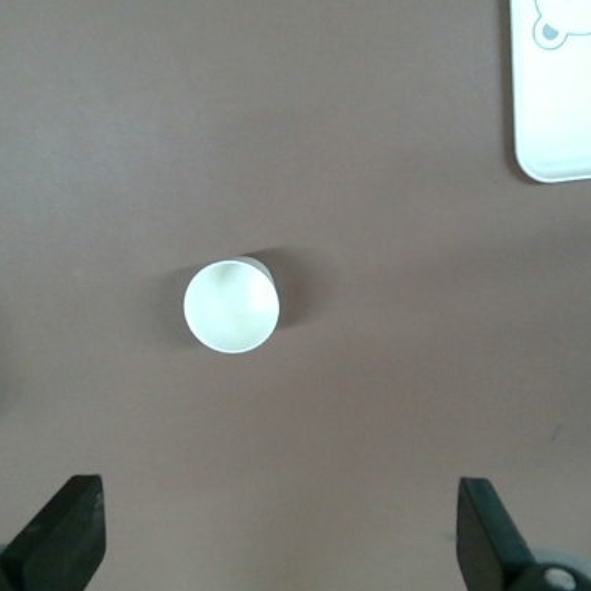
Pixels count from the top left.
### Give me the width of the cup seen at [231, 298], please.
7.7 cm

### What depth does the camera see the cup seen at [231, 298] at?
48.5 cm

